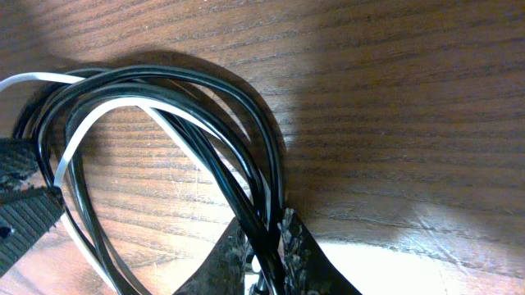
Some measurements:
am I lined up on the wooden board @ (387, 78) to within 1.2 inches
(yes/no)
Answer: no
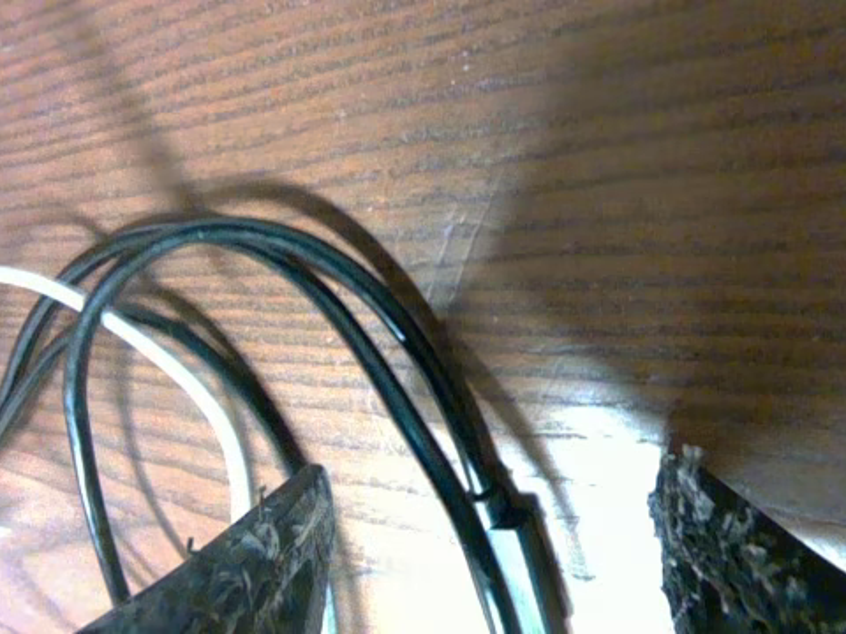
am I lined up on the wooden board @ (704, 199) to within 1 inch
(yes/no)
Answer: no
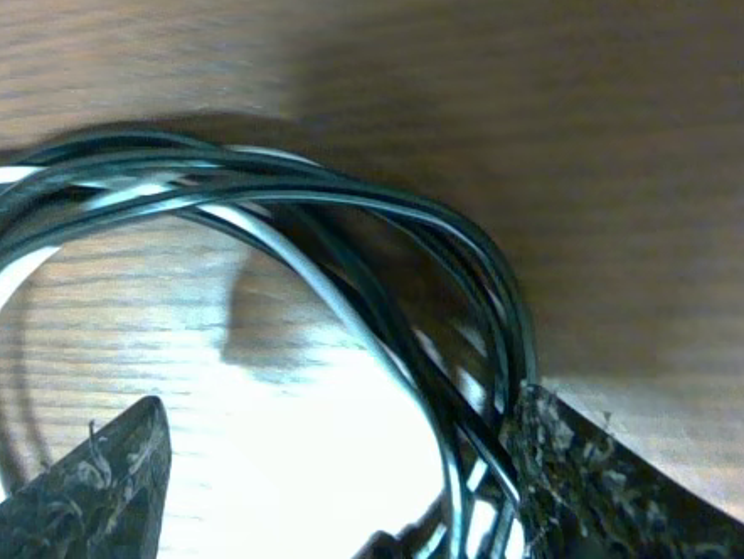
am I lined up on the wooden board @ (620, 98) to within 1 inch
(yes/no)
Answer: no
